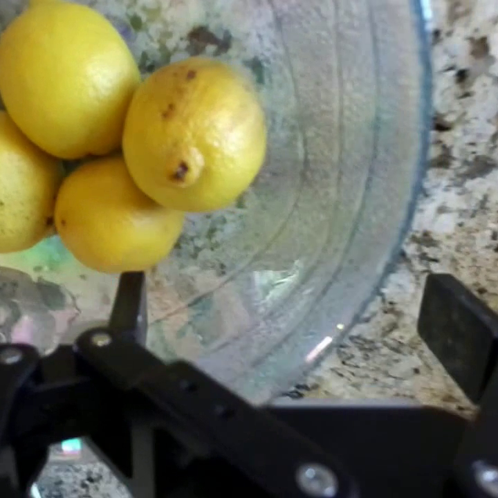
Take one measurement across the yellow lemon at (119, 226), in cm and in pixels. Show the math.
Actual size ≈ 5.6 cm
Opposite edges: (66, 177), (157, 261)
Size in the image = sqrt((157 - 66)^2 + (261 - 177)^2) = 124 px
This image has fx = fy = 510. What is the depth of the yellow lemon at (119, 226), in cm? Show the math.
Distance = focal length * actual size / size in the image = 510 * 5.6 / 124 = 23.0 cm
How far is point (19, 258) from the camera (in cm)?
30.6
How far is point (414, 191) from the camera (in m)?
0.173
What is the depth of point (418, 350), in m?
0.338
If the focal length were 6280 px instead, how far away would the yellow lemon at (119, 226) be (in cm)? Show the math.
Distance = focal length * actual size / size in the image = 6280 * 5.6 / 124 = 283.6 cm
